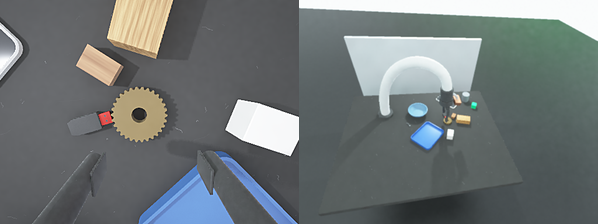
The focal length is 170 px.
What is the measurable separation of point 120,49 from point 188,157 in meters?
0.133

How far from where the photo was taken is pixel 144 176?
0.628ft

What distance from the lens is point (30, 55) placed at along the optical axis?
17.0 cm

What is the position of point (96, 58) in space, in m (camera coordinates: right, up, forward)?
(-0.048, 0.048, 0.155)

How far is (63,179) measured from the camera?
19.2cm

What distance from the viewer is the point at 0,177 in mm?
192

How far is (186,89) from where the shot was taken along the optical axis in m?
0.175

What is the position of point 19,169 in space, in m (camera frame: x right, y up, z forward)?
(-0.144, -0.064, 0.190)

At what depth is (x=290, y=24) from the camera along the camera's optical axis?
0.164 m

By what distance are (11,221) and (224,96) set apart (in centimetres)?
28.0

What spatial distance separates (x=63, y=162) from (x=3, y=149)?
0.065 metres

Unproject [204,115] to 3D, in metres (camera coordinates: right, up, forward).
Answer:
(0.057, -0.004, 0.180)

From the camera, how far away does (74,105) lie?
17.8 centimetres

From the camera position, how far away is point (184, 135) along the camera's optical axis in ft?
0.601

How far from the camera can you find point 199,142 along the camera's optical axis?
0.606ft

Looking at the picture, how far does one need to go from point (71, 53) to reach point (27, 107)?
0.240 feet
